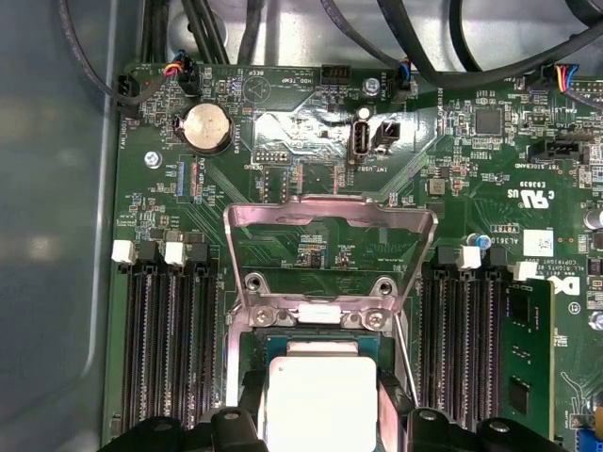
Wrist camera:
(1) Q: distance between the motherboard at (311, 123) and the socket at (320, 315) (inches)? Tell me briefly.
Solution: About 3.2 inches apart.
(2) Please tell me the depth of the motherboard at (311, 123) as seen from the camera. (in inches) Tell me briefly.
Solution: Around 6.4 inches.
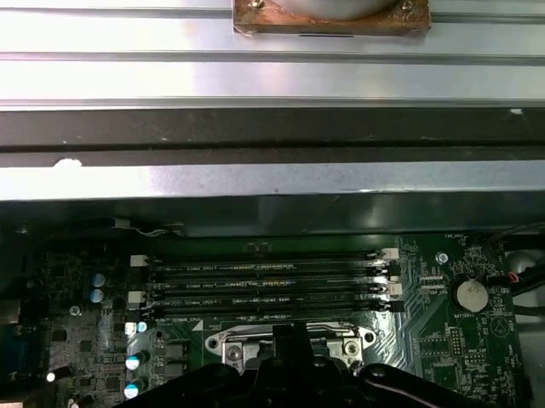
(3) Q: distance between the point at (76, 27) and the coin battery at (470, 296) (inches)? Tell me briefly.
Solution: About 13.4 inches apart.
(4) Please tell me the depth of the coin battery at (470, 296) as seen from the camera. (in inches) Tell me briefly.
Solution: Around 8.2 inches.
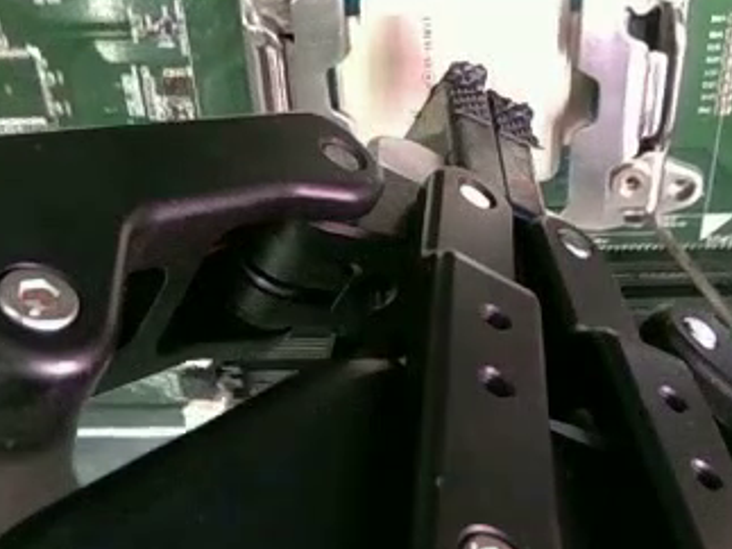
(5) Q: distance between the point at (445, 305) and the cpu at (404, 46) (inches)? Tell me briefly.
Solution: About 3.4 inches apart.
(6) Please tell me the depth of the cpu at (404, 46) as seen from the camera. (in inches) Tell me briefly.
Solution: Around 6.5 inches.
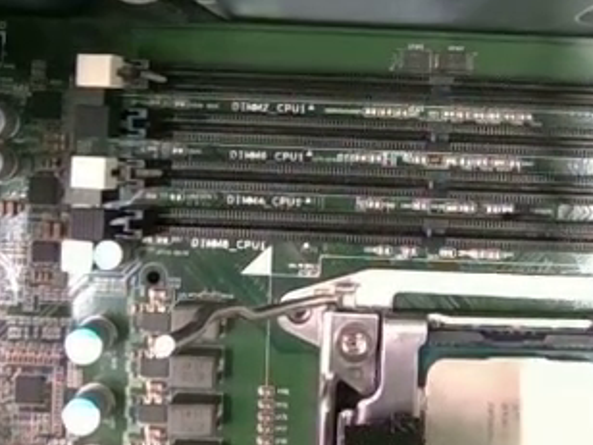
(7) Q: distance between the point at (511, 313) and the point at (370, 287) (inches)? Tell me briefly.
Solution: About 1.2 inches apart.
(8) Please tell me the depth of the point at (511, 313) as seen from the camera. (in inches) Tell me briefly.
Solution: Around 6.5 inches.
